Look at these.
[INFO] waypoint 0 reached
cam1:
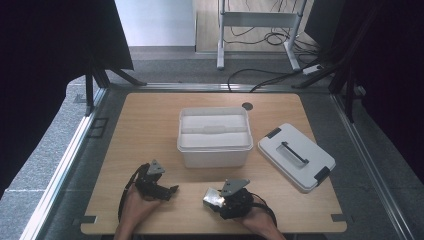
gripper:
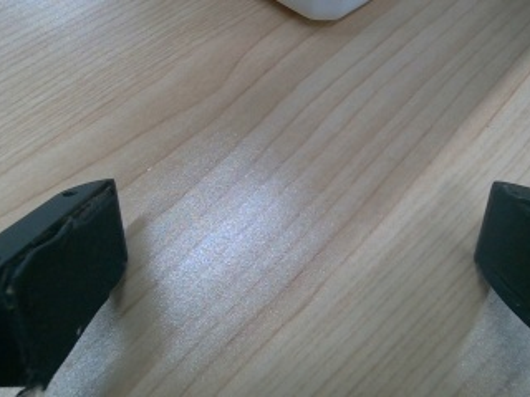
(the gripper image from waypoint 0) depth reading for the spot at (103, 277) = 3 in
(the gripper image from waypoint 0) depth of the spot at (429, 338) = 3 in
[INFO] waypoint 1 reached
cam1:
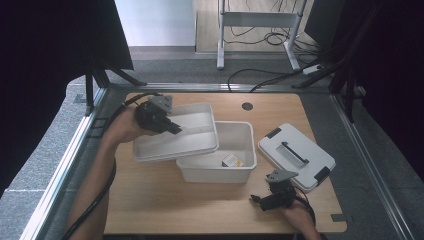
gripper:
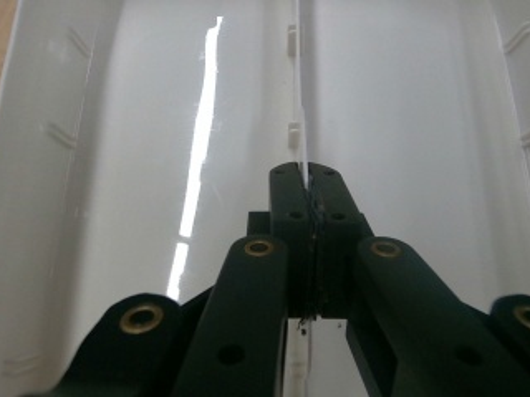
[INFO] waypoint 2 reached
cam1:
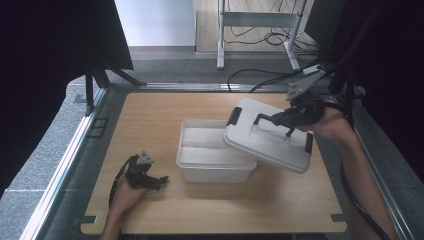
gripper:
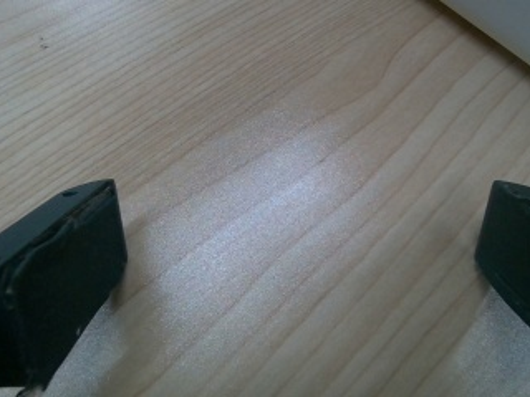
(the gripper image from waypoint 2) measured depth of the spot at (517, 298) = 3 in
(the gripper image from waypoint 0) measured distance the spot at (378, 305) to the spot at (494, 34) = 4 in
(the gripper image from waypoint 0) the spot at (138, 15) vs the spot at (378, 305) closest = the spot at (378, 305)
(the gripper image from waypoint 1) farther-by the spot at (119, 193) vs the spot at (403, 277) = 5 in
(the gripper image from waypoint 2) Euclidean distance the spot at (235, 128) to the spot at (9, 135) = 3 in
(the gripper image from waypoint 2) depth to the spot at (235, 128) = 4 in
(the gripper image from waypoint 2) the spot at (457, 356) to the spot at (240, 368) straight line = 2 in
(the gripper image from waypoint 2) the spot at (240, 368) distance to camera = 3 in
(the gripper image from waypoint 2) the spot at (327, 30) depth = 5 in
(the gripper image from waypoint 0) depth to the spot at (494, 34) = 5 in
